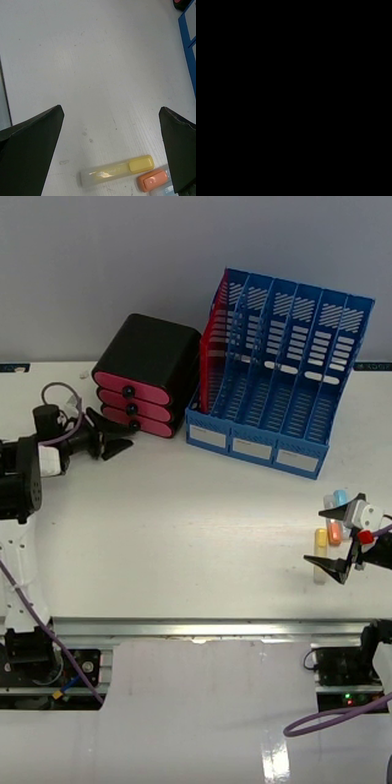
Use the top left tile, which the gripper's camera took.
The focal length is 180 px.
Q1. How far across, left or right, is the orange highlighter at pixel <152, 179> from the jaws? Use mm. Return JSON. Use signs: + is right.
A1. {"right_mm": 59}

Q2. Are my fingertips within 100 millimeters of the yellow highlighter at pixel <118, 168>? Return JSON.
A2. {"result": false}

